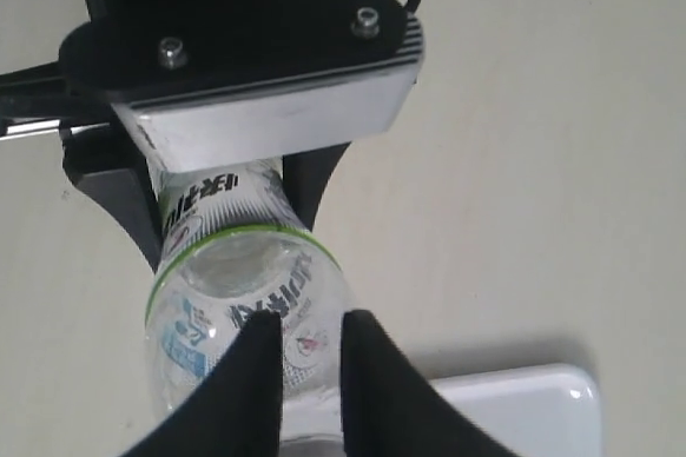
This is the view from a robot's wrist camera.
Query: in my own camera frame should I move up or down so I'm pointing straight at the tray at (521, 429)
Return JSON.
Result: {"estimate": "down"}
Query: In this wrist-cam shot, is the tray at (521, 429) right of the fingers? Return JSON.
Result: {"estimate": true}
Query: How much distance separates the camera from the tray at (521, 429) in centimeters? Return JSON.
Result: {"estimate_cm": 37.9}
